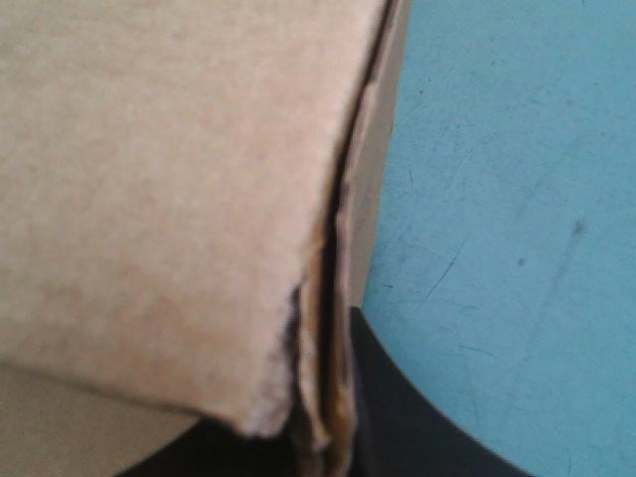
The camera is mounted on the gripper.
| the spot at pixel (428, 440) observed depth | 68 millimetres. |
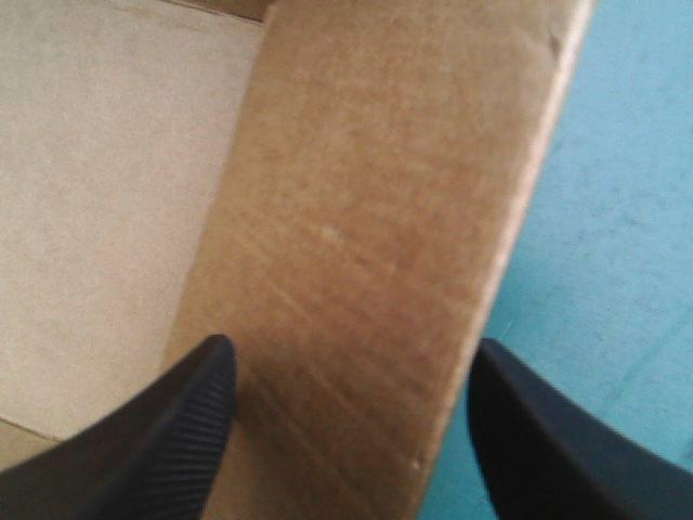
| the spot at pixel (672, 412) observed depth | 180 millimetres. |
